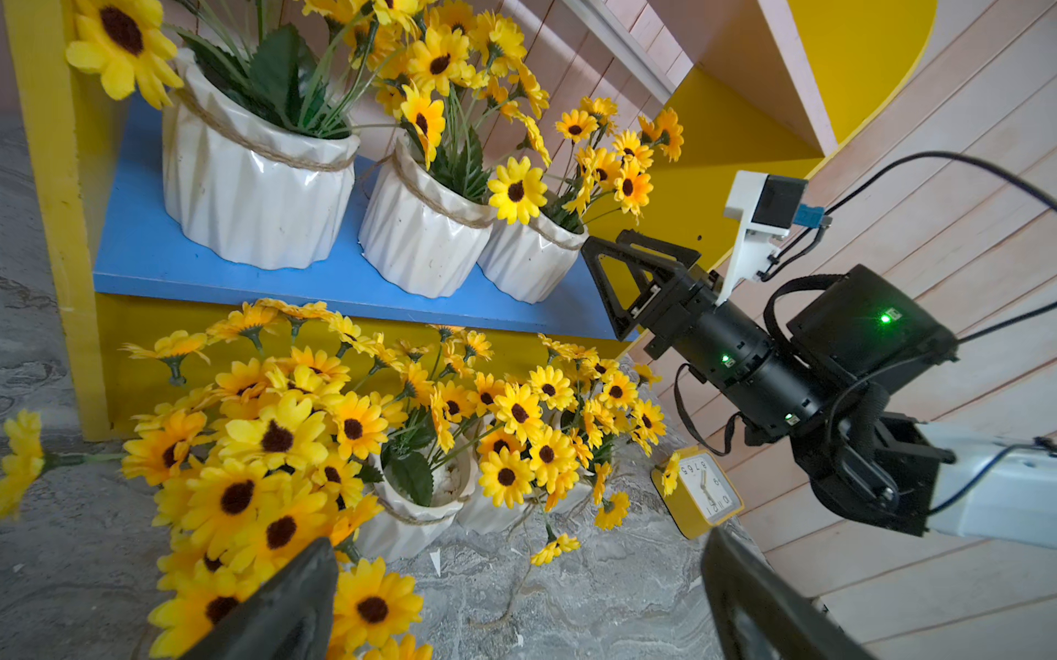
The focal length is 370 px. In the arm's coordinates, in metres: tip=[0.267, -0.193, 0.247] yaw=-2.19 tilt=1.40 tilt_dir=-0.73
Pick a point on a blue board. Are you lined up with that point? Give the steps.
Blue board: at (148, 262)
Spot straight below the gripper: (403, 639)
Offset right in the image ≈ -0.164 m
Offset up in the image ≈ 0.125 m
Image right, in the arm's axes = (cos(yaw), sin(yaw)) = (cos(-2.19), sin(-2.19)) = (-0.580, -0.814)
Image up, in the arm's axes = (-sin(yaw), cos(yaw)) = (0.814, -0.580)
Move = offset right × image right + offset up × image up = -0.164 × (-0.580, -0.814) + 0.125 × (0.814, -0.580) = (0.197, 0.061) m
Goal = tip + move = (0.267, -0.193) + (0.197, 0.061) = (0.464, -0.132) m
Length of the move = √(0.197² + 0.061²) = 0.206 m
Lined up (within 0.02 m)? 0.206 ≥ 0.02, so no
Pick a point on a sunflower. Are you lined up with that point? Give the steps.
Sunflower: at (519, 186)
Spot straight below the gripper: (403, 639)
Offset right in the image ≈ -0.011 m (measured in the arm's xy plane; from this camera angle, the point appears right of the landing spot)
Offset up in the image ≈ 0.197 m
Image right, in the arm's axes = (cos(yaw), sin(yaw)) = (cos(-2.19), sin(-2.19)) = (-0.580, -0.814)
Image up, in the arm's axes = (-sin(yaw), cos(yaw)) = (0.814, -0.580)
Move = offset right × image right + offset up × image up = -0.011 × (-0.580, -0.814) + 0.197 × (0.814, -0.580) = (0.167, -0.105) m
Goal = tip + move = (0.267, -0.193) + (0.167, -0.105) = (0.434, -0.298) m
Length of the move = √(0.167² + (-0.105)²) = 0.197 m
Lined up (within 0.02 m)? 0.197 ≥ 0.02, so no
